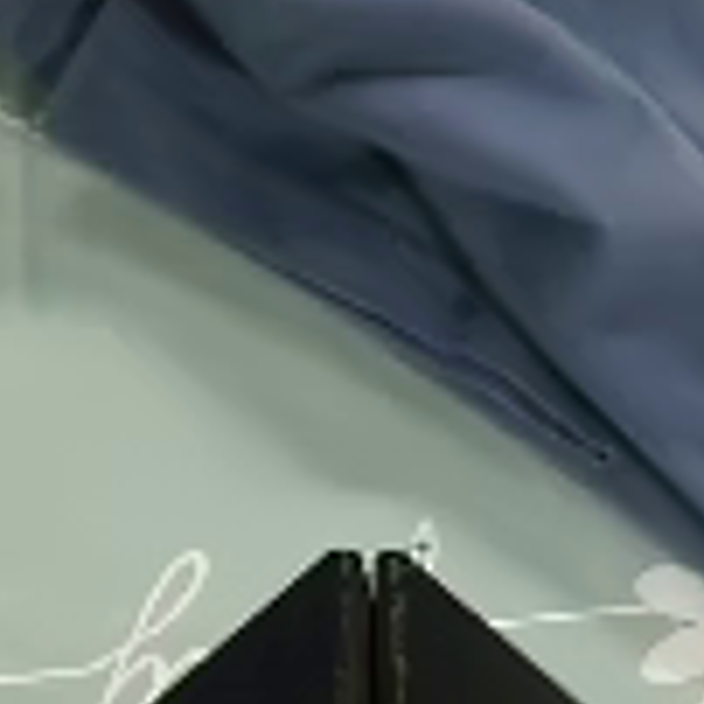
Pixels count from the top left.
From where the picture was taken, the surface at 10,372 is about 34.2 cm away.
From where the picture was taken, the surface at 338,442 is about 38.7 cm away.
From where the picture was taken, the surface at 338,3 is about 36.6 cm away.
